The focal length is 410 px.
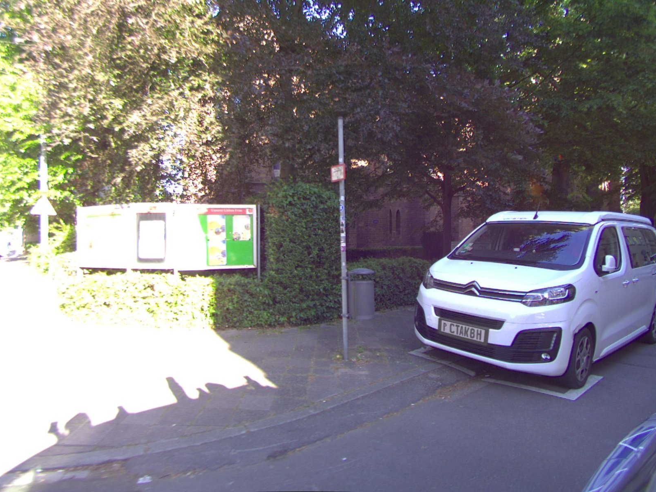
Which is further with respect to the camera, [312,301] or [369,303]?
[369,303]

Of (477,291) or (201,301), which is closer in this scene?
(477,291)

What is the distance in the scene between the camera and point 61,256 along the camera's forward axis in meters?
7.43

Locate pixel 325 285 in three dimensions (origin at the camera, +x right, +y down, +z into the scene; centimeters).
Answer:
(-6, 66, 708)

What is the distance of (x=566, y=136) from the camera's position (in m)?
14.7

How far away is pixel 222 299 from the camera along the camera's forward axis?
21.0ft

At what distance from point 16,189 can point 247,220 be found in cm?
1603

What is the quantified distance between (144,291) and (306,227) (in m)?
2.82

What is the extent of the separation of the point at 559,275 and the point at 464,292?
971mm

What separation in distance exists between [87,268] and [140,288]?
159cm

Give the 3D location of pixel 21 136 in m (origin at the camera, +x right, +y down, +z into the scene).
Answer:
(-14.79, -5.09, 18.82)

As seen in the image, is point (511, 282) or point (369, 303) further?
point (369, 303)

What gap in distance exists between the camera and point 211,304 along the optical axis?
6.47 m

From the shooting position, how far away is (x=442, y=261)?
551 cm

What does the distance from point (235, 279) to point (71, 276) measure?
320 cm

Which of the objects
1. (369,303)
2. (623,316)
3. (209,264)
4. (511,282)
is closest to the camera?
(511,282)

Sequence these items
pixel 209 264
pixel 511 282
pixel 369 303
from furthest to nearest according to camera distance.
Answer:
pixel 369 303, pixel 209 264, pixel 511 282

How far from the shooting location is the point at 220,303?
6388mm

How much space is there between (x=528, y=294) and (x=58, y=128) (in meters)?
6.60

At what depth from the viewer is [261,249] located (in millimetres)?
7317

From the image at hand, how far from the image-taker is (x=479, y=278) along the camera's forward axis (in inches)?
187

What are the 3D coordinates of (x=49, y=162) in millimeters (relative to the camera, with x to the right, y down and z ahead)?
(-12523, -3606, 17575)

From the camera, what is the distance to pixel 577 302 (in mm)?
4337
